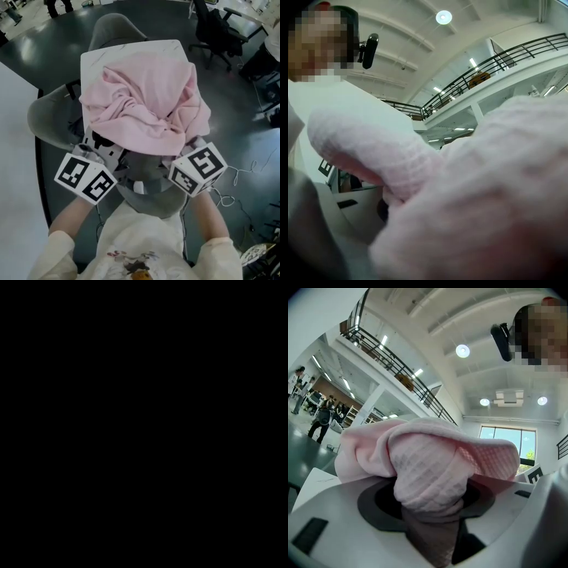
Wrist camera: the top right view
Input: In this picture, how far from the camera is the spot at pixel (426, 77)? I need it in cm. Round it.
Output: 388 centimetres
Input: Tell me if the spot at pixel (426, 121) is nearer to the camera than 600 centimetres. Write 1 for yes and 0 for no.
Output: 1
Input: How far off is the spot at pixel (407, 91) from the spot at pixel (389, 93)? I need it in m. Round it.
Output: 1.44 metres
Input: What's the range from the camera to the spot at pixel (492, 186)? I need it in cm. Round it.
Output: 8 centimetres
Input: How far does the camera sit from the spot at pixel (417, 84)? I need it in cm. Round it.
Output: 445 centimetres
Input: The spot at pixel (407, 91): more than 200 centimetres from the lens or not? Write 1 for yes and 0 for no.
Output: 1
